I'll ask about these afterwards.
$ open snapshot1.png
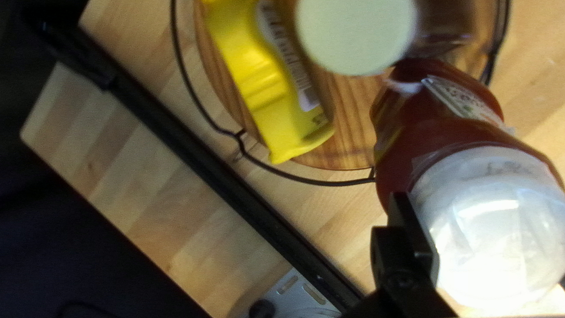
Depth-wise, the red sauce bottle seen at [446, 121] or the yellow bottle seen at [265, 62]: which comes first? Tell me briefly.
The red sauce bottle sits closer.

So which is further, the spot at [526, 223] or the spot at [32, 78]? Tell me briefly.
That's the spot at [32, 78].

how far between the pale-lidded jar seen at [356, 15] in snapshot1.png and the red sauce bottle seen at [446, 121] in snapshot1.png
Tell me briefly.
~5.4 centimetres

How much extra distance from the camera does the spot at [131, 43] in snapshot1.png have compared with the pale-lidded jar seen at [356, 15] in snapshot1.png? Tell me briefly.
The spot at [131, 43] in snapshot1.png is farther by 28.7 centimetres.

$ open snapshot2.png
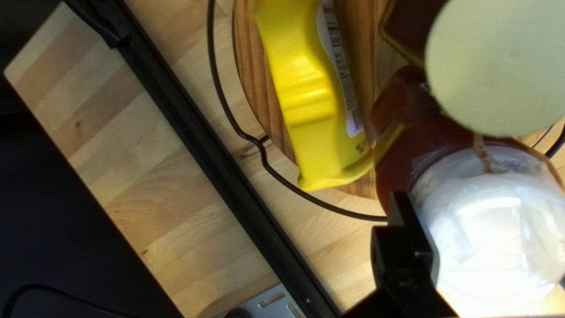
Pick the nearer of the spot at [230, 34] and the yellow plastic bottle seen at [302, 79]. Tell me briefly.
The yellow plastic bottle seen at [302, 79], it seems.

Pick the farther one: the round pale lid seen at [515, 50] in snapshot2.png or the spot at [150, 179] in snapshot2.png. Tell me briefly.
The spot at [150, 179] in snapshot2.png sits farther back.

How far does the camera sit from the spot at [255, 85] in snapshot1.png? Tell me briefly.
29.4 centimetres, roughly.

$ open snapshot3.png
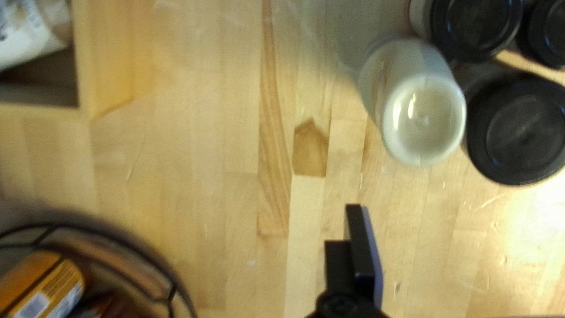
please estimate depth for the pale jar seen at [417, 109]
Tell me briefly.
Somewhere near 20.4 centimetres.

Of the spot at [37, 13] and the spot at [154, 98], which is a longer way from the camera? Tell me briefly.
It's the spot at [154, 98].

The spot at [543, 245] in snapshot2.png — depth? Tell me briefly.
Estimated at 13.2 centimetres.

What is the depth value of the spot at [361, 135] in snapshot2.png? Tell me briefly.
The camera is 25.4 centimetres from the spot at [361, 135] in snapshot2.png.

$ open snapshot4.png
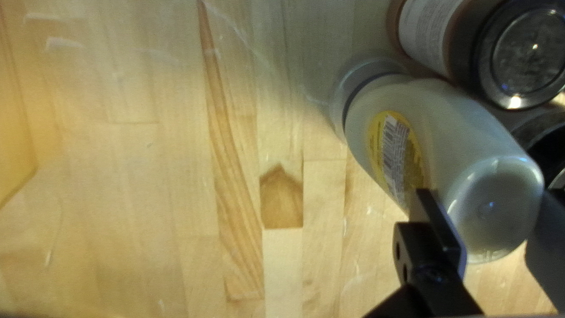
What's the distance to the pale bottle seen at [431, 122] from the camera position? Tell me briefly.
The depth is 16.2 centimetres.

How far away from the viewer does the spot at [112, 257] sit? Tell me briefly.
I'd estimate 29.9 centimetres.

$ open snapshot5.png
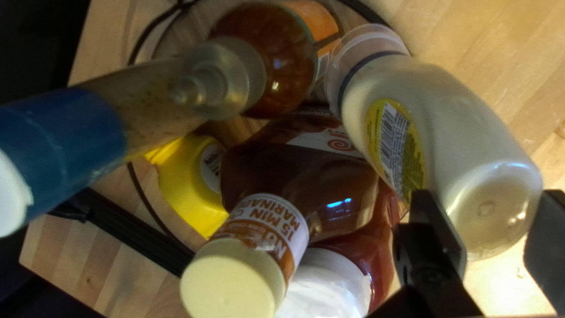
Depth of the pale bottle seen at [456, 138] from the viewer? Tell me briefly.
Approximately 14.8 centimetres.

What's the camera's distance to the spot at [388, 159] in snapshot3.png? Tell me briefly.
Somewhere near 35.5 centimetres.

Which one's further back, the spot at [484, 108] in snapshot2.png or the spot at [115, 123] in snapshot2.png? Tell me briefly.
The spot at [115, 123] in snapshot2.png is deeper.

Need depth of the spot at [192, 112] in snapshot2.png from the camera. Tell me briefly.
Maybe 37.5 centimetres.

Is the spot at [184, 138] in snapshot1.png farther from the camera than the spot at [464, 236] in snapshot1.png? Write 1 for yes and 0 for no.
1

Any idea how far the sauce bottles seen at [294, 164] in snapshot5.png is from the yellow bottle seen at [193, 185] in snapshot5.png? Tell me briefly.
Looks like 10.3 centimetres.

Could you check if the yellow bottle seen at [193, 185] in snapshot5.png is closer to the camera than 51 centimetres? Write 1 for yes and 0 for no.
1

